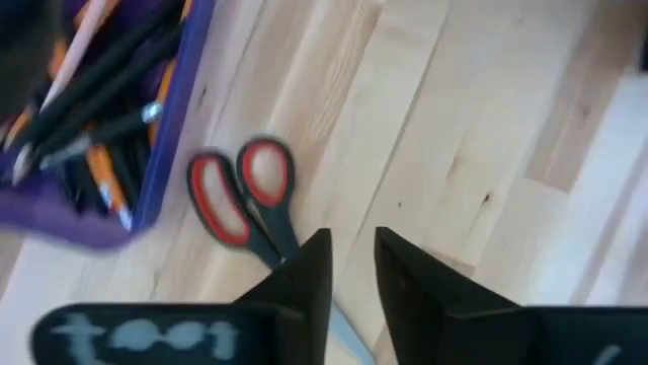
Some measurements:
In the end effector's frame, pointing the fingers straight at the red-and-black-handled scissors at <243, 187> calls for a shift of 6.9 centimetres left and 2.4 centimetres down.
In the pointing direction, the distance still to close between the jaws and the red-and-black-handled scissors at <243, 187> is 12.0 centimetres.
